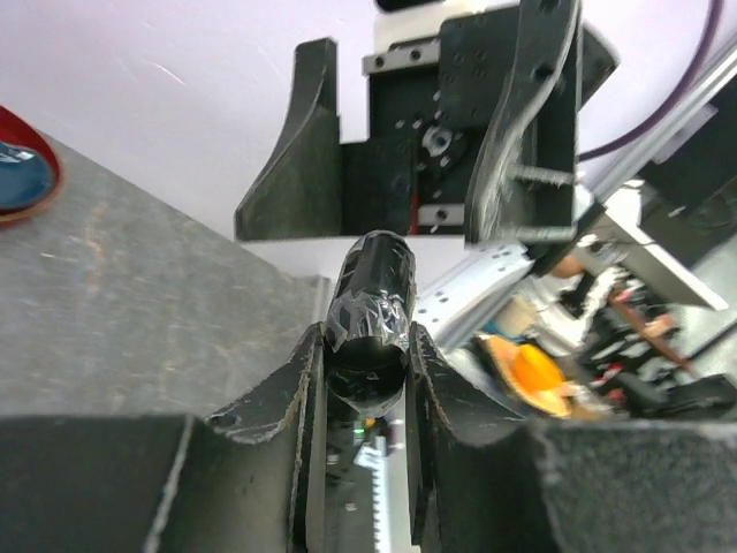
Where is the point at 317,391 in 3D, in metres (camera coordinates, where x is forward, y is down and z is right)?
(0.098, 0.025, -0.013)

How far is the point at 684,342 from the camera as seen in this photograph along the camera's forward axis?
3.62 m

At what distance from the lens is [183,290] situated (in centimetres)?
58.1

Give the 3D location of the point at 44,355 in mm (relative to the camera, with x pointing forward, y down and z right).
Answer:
(405, 70, -301)

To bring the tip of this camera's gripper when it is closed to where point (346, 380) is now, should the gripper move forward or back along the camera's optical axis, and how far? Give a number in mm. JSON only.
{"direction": "back", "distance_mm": 25}

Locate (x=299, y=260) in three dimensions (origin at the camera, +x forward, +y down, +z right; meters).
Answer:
(0.813, -0.031, -0.135)

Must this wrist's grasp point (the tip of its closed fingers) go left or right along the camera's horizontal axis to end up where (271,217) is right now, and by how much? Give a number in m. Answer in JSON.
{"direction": "left", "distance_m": 0.041}

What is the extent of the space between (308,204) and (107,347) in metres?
0.36

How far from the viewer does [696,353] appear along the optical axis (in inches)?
141.46

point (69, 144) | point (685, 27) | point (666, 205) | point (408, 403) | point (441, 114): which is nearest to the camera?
point (408, 403)

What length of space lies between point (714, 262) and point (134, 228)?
4.55m

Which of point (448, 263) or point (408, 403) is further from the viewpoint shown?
point (448, 263)

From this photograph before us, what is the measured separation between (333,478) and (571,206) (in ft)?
1.36

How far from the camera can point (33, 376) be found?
0.39m

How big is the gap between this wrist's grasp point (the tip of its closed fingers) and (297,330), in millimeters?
535

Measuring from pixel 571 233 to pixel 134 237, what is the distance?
579mm

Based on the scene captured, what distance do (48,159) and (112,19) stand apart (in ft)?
0.71

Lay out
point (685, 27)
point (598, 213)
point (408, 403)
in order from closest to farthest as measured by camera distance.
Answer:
point (408, 403) → point (598, 213) → point (685, 27)

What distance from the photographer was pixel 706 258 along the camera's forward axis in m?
3.85

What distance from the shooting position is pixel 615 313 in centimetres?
365.6

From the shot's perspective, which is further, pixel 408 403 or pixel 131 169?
pixel 131 169

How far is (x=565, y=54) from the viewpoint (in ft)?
0.55

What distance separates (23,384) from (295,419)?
416 millimetres

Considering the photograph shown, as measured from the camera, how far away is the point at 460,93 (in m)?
0.21

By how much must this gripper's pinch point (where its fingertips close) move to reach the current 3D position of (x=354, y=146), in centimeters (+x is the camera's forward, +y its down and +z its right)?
(8.3, -8.6, -0.9)

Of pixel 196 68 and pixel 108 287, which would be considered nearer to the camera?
pixel 108 287

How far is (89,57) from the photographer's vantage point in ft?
2.09
